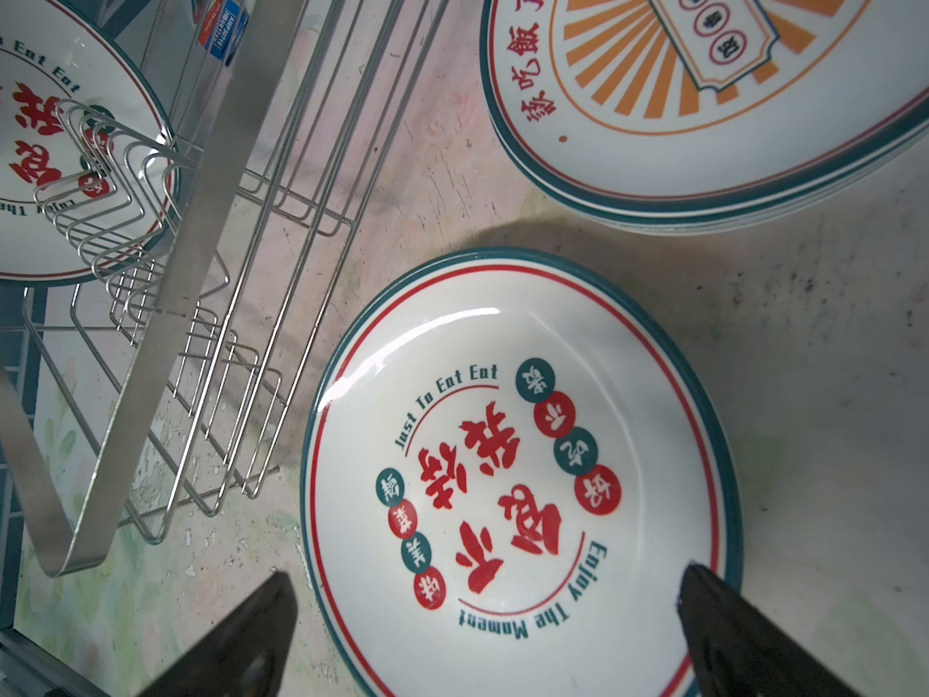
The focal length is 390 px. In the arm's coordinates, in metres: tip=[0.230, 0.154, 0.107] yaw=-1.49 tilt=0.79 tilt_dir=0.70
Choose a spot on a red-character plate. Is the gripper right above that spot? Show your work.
Red-character plate: pixel (519, 459)
Going straight down, the gripper lands at: (576, 521)
Offset right in the picture ≈ -0.024 m
Offset up in the picture ≈ 0.022 m
Picture right, in the arm's axes = (cos(yaw), sin(yaw)) = (cos(-1.49), sin(-1.49)) = (0.081, -0.997)
Picture up, in the arm's axes = (-sin(yaw), cos(yaw)) = (0.997, 0.081)
Move = offset right × picture right + offset up × picture up = -0.024 × (0.081, -0.997) + 0.022 × (0.997, 0.081) = (0.020, 0.026) m
Goal = tip + move = (0.230, 0.154) + (0.020, 0.026) = (0.250, 0.180) m
Length of the move = √(0.020² + 0.026²) = 0.033 m
Lined up (within 0.02 m)? 0.033 ≥ 0.02, so no
